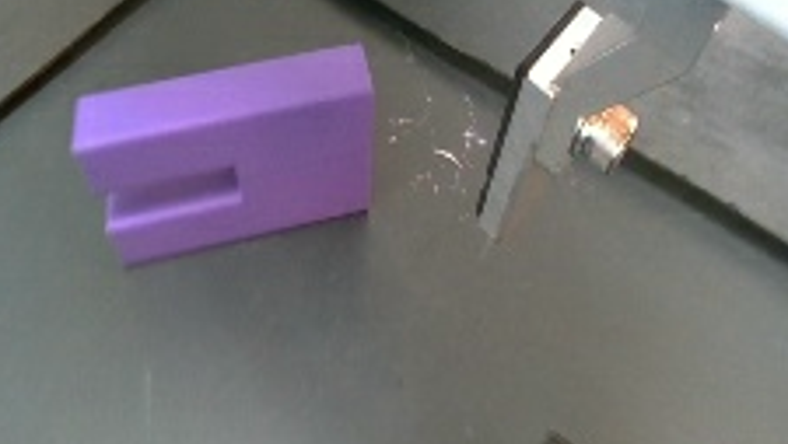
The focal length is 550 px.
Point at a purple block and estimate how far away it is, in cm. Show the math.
Pixel: (187, 162)
Edges: (93, 183), (374, 127)
Apparent size = √((374 - 93)² + (183 - 127)²) = 287 px
Real size ≈ 9.8 cm
Distance = focal length · real size / apparent size = 550 · 9.8 / 287 = 18.8 cm
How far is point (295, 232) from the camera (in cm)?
22.3
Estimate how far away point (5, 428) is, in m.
0.18
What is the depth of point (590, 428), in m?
0.18
